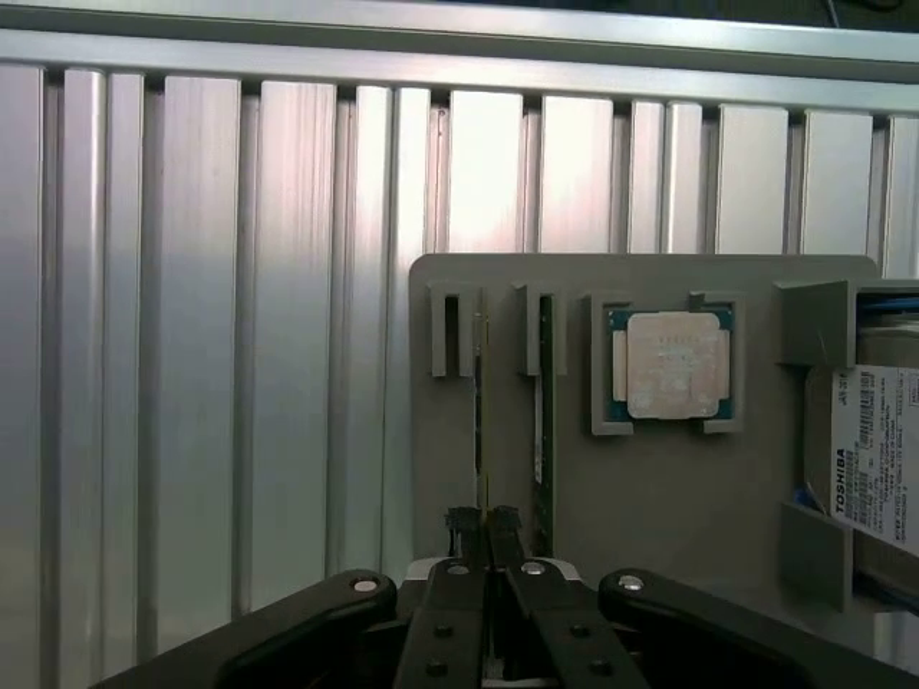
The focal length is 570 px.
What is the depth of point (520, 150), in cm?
24.6
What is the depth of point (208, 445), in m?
0.239
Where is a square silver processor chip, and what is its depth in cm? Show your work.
Location: (671, 355)
Endpoints: (613, 365), (728, 365)
Span in the image = 728 − 613 = 115 px
True span ≈ 4.8 cm
Distance from the camera = focal length × true span / span in the image = 570 × 4.8 / 115 = 23.8 cm
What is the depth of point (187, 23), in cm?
23.5
